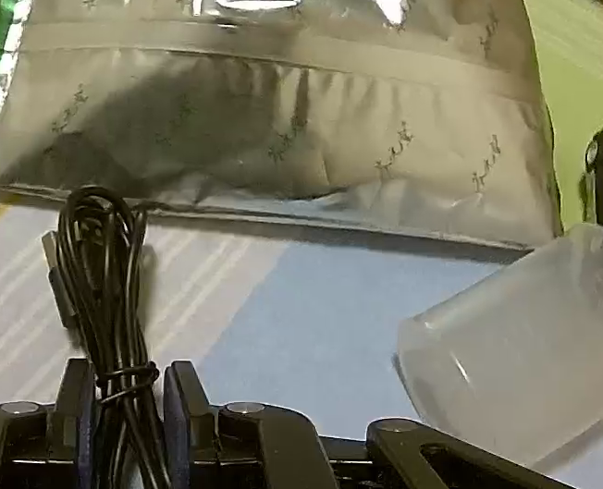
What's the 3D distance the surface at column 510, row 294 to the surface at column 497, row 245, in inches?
0.7 in
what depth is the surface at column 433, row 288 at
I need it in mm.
207 mm
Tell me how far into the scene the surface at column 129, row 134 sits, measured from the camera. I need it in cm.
17.9 cm
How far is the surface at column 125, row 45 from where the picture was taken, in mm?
179 mm
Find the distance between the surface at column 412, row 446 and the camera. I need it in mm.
89 mm
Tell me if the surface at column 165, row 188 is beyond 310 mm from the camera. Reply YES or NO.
NO
